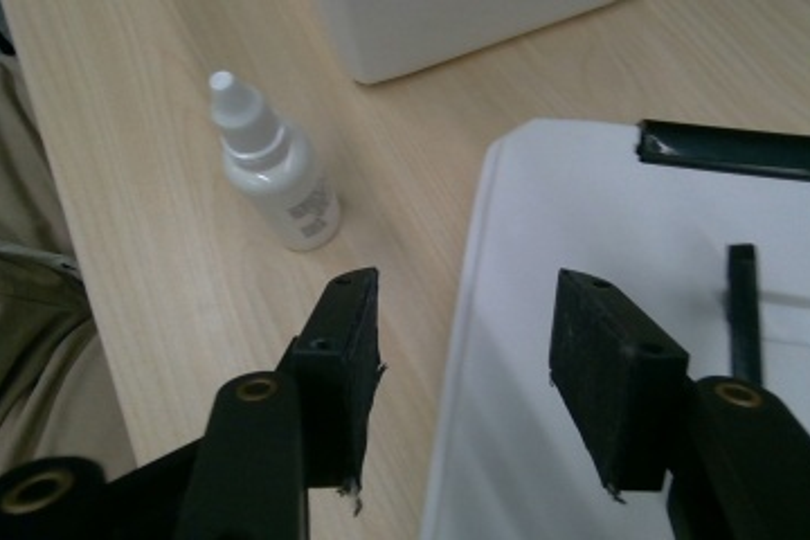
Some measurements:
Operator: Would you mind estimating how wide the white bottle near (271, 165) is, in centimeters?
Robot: It measures about 2.8 cm.
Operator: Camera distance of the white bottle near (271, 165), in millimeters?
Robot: The depth is 155 mm.
